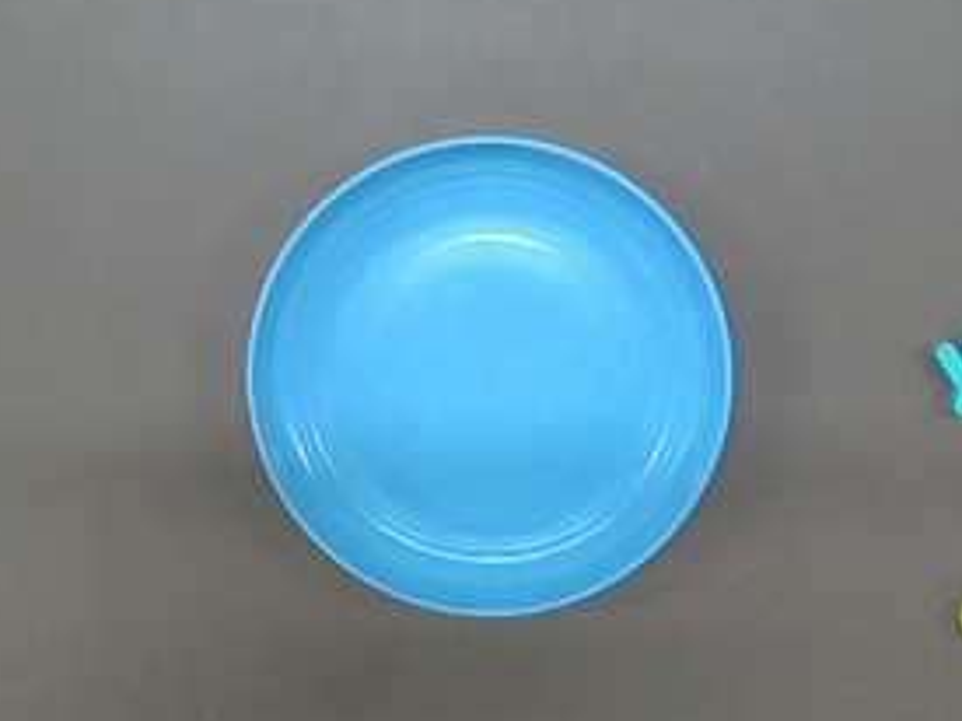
Query: Looking at the blue plate near (494, 379), how wide is it? Measure in centimeters. No need to be exact. Reply in plain English.
Result: About 20cm, judging by the image.
Query: Could you estimate how far the blue plate near (494, 379) is from the camera? Measure in centimeters. No need to be exact. Reply in plain English.
Result: 57cm, roughly.
